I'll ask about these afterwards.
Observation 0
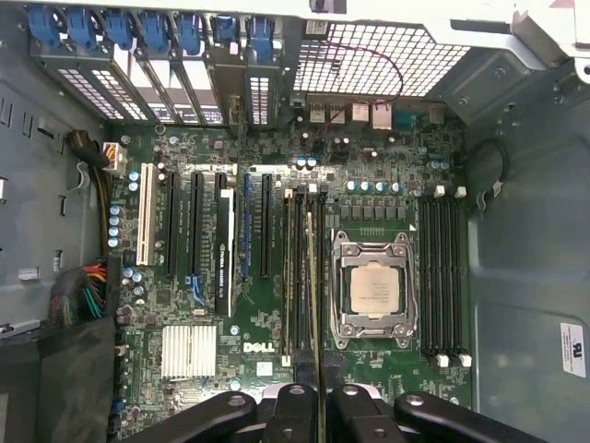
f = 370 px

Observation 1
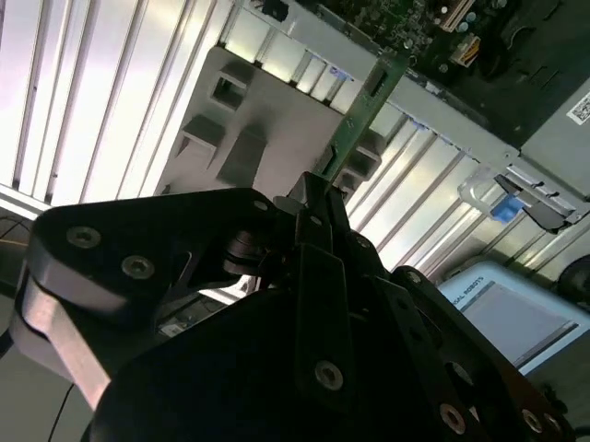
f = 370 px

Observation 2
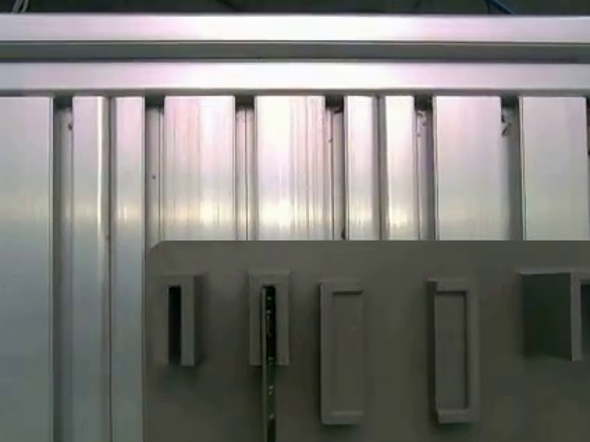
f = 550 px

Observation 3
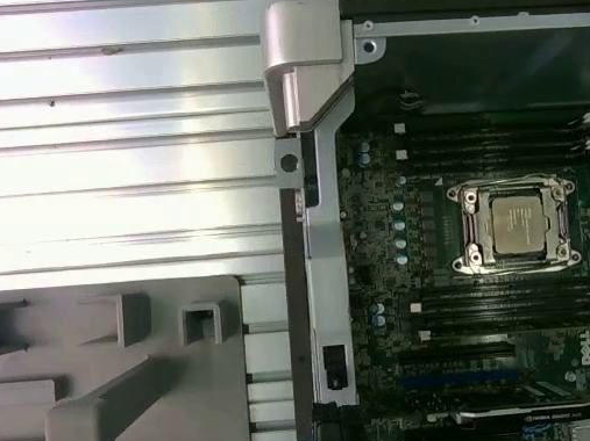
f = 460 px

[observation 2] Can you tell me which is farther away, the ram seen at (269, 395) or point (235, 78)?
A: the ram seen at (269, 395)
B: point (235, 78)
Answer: B
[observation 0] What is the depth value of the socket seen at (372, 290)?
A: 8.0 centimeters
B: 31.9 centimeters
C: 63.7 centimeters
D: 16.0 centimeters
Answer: B
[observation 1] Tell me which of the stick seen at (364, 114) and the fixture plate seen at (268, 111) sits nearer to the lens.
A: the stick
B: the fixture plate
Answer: A
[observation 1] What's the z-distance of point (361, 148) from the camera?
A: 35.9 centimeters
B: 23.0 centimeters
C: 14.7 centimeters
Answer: A
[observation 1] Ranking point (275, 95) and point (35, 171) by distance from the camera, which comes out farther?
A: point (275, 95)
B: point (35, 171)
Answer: B
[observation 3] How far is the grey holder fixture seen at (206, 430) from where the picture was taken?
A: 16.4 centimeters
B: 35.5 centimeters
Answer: B
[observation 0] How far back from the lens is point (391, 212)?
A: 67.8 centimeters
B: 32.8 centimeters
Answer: B
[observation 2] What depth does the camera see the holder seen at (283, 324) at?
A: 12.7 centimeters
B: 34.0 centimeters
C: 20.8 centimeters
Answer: C
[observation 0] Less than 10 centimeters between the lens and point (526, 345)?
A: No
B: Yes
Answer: A
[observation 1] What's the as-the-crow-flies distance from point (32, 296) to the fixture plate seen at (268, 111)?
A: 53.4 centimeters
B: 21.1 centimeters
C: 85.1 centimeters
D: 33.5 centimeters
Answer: D
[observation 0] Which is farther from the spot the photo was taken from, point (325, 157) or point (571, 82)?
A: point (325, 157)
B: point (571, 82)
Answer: A
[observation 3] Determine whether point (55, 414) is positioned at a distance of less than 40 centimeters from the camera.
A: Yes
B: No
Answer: A
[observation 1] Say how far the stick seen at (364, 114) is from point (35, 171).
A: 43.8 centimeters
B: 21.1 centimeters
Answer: A
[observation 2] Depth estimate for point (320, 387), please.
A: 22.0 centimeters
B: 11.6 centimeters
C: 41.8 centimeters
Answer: A
